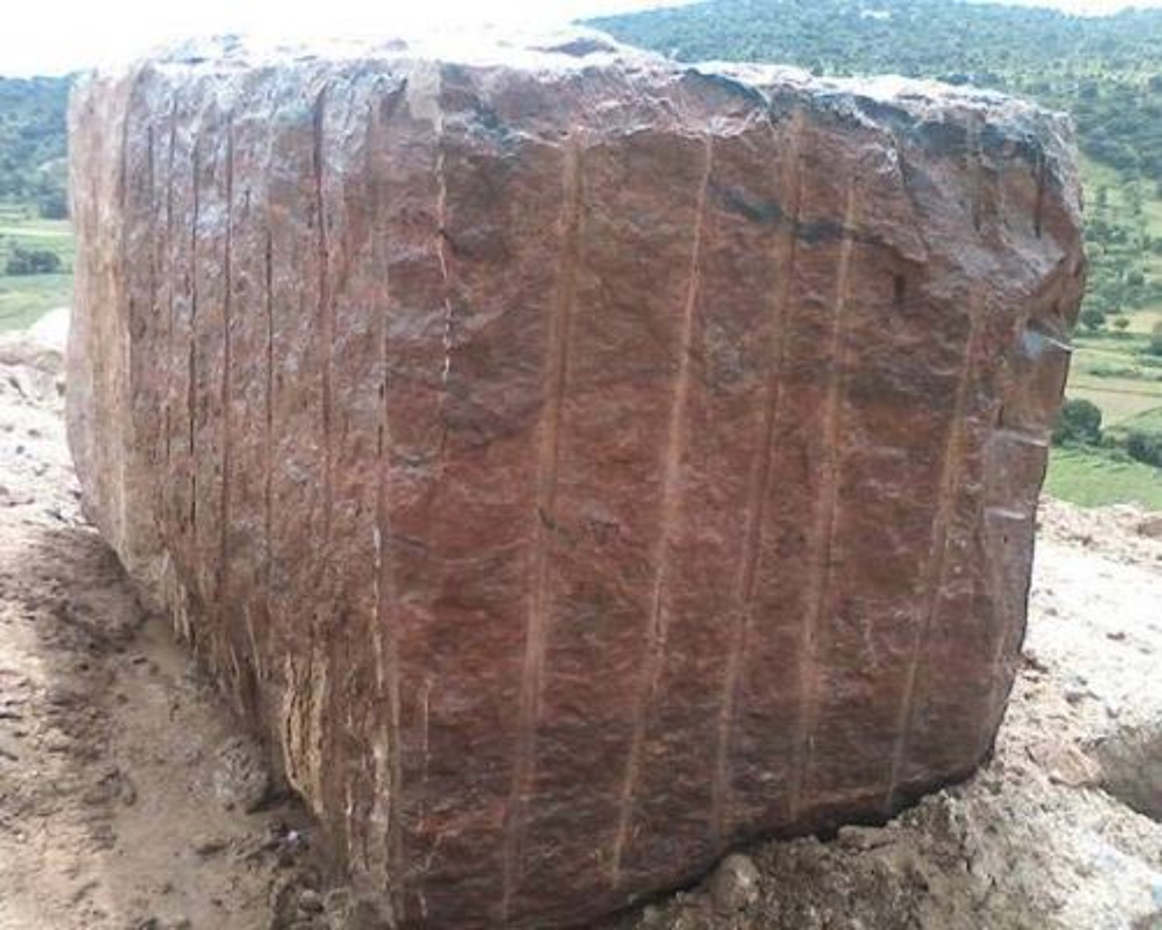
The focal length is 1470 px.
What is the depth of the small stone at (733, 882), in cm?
254.3
